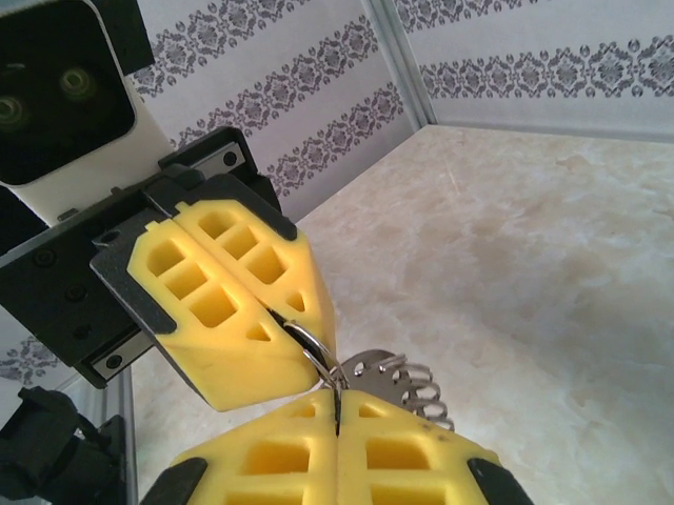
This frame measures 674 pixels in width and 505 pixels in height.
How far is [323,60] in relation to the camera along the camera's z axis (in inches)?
29.85

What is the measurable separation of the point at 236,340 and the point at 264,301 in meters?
0.013

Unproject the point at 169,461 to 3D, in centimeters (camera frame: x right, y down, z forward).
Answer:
(-18.8, 22.9, 46.0)

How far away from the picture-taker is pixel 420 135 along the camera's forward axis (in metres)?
0.818

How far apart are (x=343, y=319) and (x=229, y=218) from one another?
388 millimetres

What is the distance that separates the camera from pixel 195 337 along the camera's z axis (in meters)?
0.103

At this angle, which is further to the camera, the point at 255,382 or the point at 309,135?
the point at 309,135

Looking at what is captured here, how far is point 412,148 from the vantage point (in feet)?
2.577

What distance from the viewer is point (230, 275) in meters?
0.114

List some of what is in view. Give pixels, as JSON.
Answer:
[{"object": "keyring", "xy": [306, 336]}]

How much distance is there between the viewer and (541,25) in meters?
0.549

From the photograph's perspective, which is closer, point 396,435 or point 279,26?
point 396,435

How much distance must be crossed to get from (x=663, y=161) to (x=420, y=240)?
0.923 feet

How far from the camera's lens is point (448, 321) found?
0.425 metres

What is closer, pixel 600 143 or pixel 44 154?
pixel 44 154

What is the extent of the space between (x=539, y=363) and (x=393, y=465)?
1.047ft

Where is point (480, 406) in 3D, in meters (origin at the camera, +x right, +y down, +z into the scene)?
(0.119, 0.124, 0.341)

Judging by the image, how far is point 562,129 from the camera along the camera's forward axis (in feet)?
2.043
